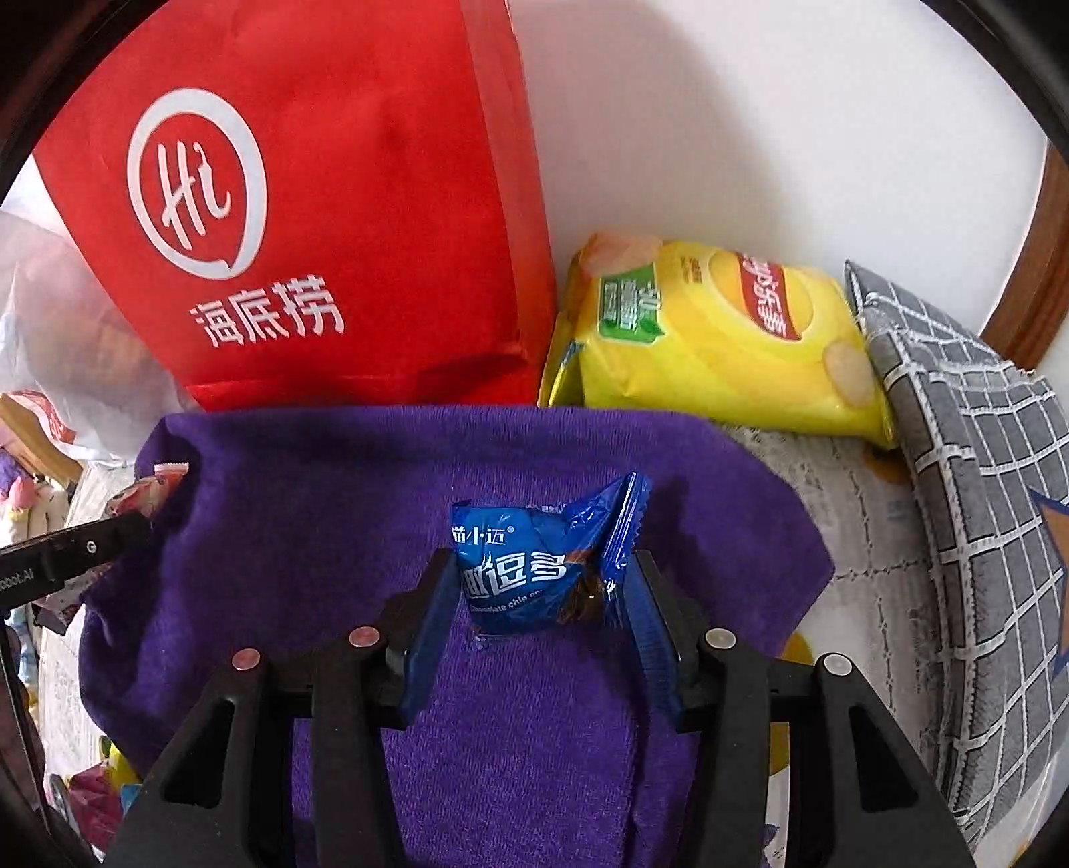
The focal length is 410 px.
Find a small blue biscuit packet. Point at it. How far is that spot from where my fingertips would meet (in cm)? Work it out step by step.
Where the fingertips would meet: pixel (546, 567), depth ≈ 12.9 cm
Small blue biscuit packet: pixel (532, 567), depth ≈ 10.5 cm
Ahead = object depth - fingertip depth = 10.5 - 12.9 = -2.4 cm
Right of the fingertips ≈ -0.4 cm
Down from the fingertips ≈ -0.7 cm
Total distance = √(ahead² + right² + down²) = √((-2.4)² + (-0.4)² + (-0.7)²) = 2.5 cm
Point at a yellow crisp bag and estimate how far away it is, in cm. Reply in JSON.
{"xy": [733, 338], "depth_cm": 16.0}
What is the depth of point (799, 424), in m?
0.164
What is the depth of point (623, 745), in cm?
11.1
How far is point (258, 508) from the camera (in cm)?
18.1
